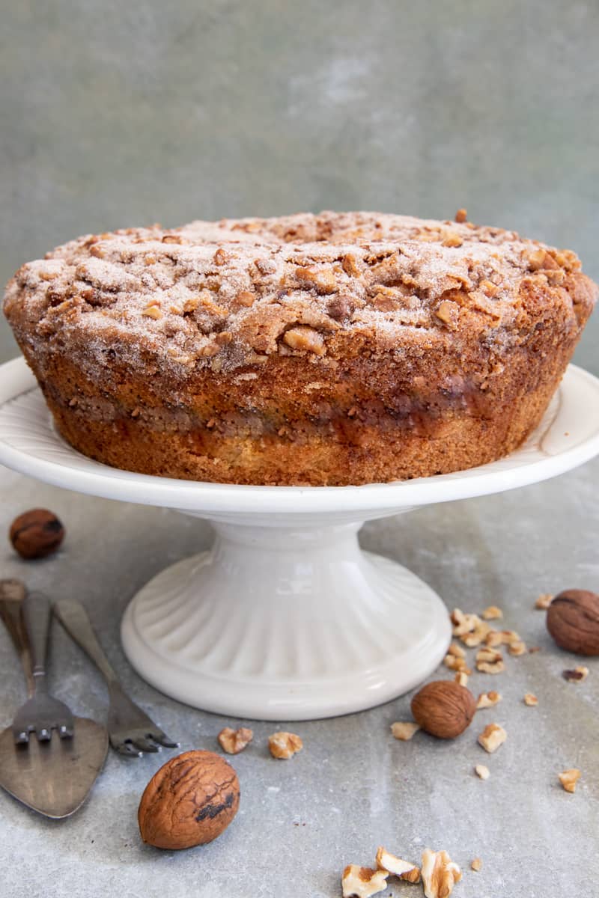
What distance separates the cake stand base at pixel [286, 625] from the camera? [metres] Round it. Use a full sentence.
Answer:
The z-distance from the camera to the cake stand base at pixel [286, 625] is 0.57 m.
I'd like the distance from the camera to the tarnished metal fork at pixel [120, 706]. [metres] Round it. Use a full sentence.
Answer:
From where the picture was taken, the tarnished metal fork at pixel [120, 706] is about 0.53 m away.
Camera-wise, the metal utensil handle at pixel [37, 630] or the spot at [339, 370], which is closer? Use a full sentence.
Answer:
Between the metal utensil handle at pixel [37, 630] and the spot at [339, 370], the one closer to the camera is the spot at [339, 370].
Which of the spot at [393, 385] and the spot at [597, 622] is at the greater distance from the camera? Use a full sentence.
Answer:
Between the spot at [393, 385] and the spot at [597, 622], the more distant from the lens is the spot at [597, 622].
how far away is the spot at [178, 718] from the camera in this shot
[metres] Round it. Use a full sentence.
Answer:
The spot at [178, 718] sits 0.54 m from the camera.
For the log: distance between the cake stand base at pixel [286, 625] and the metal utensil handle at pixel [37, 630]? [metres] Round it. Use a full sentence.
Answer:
In the real scene, the cake stand base at pixel [286, 625] and the metal utensil handle at pixel [37, 630] are separated by 0.11 m, point to point.
